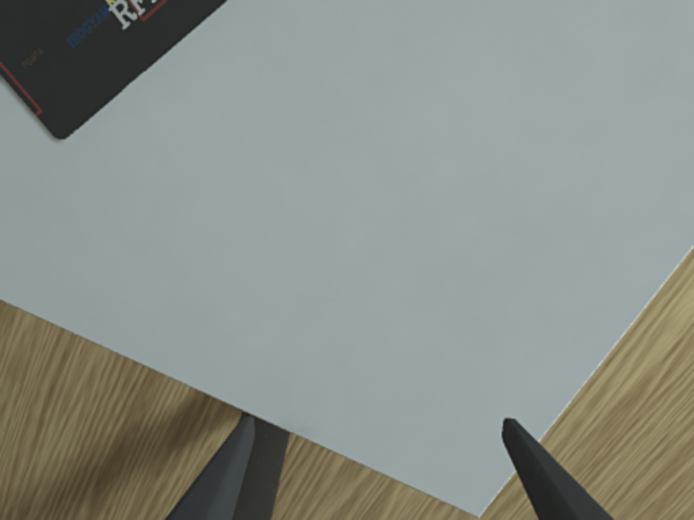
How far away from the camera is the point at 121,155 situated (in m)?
0.154

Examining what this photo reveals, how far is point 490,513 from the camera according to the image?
1057 mm

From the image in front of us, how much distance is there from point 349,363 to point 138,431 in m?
1.014

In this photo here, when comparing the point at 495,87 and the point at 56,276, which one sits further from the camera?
the point at 56,276

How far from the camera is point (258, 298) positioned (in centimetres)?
16.9

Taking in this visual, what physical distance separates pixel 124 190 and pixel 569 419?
3.453 ft

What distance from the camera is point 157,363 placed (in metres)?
0.178

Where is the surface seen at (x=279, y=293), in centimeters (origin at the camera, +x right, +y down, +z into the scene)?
(-2.4, 1.2, 16.8)

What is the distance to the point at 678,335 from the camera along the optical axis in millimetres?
915

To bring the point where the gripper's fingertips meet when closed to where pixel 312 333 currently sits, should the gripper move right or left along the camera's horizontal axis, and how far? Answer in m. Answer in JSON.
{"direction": "left", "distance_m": 0.022}

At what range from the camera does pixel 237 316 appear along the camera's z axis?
0.171 meters

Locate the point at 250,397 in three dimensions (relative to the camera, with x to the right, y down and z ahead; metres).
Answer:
(-0.038, 0.054, 0.181)

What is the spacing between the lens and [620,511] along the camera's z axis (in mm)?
1046

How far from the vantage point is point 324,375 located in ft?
0.582

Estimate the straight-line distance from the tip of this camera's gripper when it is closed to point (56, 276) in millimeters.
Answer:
128

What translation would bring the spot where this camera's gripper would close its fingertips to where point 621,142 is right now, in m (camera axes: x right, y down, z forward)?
(0.080, -0.087, 0.014)

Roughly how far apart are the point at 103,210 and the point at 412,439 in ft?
0.476

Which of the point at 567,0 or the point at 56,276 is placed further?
the point at 56,276

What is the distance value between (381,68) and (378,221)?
0.049 metres

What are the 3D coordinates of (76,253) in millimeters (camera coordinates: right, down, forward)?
(-97, -2, 165)

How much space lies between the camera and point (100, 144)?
0.154 metres

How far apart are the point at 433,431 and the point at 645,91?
0.463ft

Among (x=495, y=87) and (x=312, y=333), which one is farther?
(x=312, y=333)

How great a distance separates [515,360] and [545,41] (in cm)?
11.0
